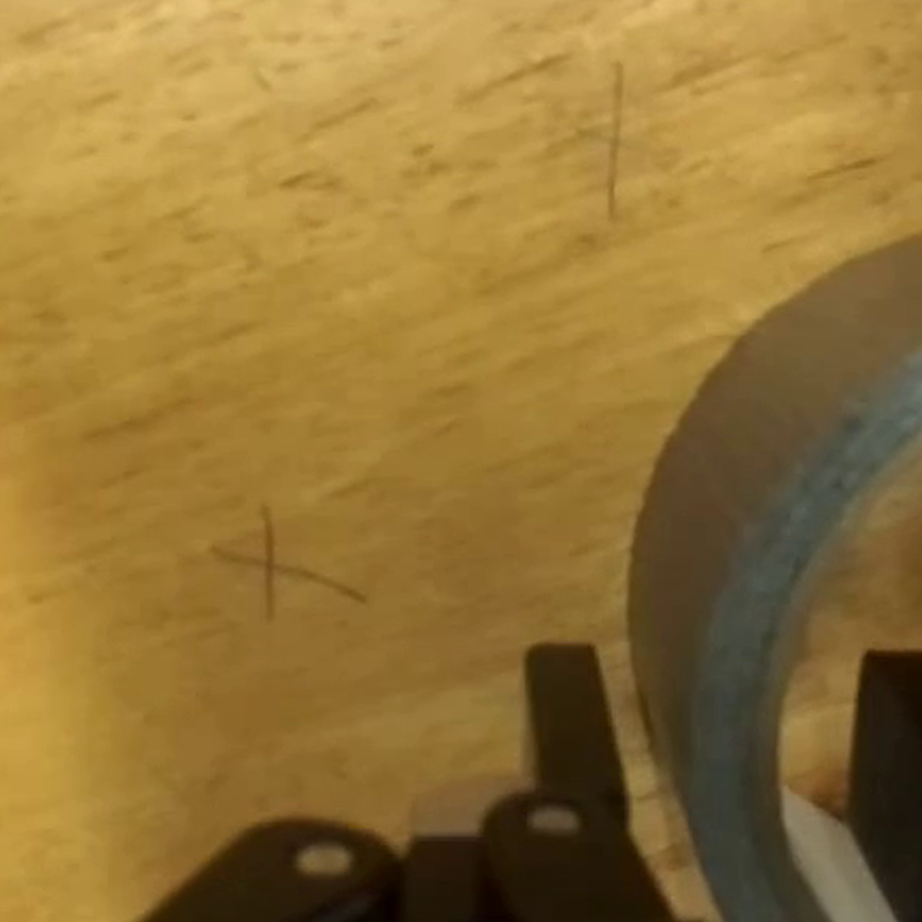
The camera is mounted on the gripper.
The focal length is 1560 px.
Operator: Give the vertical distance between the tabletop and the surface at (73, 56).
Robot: about 0 mm
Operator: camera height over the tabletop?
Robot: about 189 mm
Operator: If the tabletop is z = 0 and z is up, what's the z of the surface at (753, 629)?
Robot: about 48 mm
